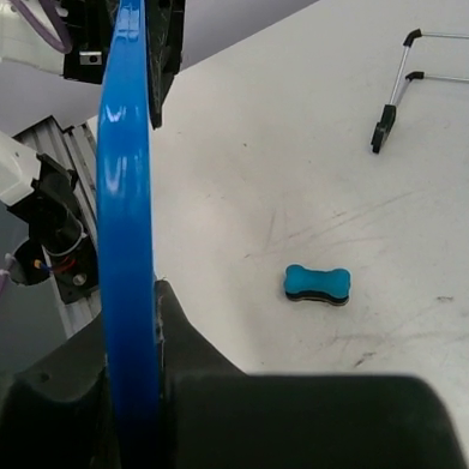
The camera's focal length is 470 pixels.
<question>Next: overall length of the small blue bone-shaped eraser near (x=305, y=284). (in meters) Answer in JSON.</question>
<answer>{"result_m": 0.071}</answer>
